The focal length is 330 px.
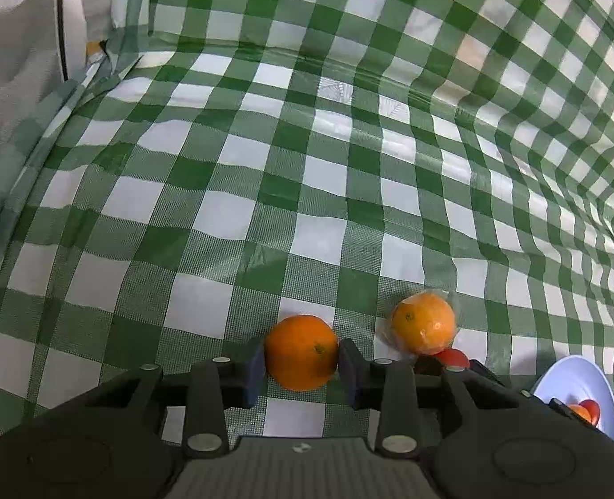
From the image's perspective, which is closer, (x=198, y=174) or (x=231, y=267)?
(x=231, y=267)

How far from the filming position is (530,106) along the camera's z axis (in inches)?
11.73

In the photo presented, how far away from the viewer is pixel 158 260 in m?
0.171

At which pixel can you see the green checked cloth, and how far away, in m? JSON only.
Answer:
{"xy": [313, 183], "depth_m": 0.232}

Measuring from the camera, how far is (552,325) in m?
0.236

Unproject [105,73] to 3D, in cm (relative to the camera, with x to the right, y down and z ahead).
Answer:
(-17.6, -15.8, 22.1)

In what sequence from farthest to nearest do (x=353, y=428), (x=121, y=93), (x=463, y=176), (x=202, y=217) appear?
(x=463, y=176)
(x=121, y=93)
(x=202, y=217)
(x=353, y=428)

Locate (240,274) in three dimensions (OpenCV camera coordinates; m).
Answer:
(-0.038, 0.014, 0.183)

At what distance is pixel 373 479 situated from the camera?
47mm

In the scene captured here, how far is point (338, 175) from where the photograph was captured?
24.3cm

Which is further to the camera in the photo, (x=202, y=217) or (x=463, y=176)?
(x=463, y=176)

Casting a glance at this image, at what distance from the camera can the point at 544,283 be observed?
0.840 ft

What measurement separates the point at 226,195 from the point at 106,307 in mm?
101

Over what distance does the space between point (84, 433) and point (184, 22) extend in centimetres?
34.1

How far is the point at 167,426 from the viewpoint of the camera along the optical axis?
0.434 feet

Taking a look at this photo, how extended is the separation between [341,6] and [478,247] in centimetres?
25.4

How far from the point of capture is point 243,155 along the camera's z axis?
0.737 feet

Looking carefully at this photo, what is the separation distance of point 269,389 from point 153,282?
0.085 meters

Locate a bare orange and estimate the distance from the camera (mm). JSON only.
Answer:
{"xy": [302, 352], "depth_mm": 135}
